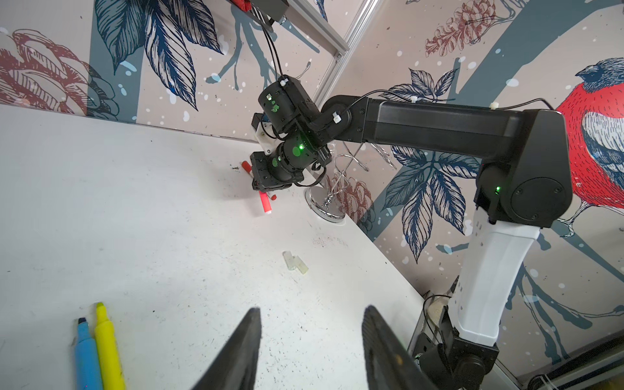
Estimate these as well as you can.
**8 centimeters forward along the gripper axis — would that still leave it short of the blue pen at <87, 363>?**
No.

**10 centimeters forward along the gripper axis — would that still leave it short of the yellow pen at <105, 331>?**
No.

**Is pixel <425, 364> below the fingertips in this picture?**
Yes.

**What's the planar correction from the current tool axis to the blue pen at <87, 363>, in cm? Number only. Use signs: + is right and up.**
-20.7, -14.0

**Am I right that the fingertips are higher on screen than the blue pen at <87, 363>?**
Yes.

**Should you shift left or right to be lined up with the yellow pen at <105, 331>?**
left

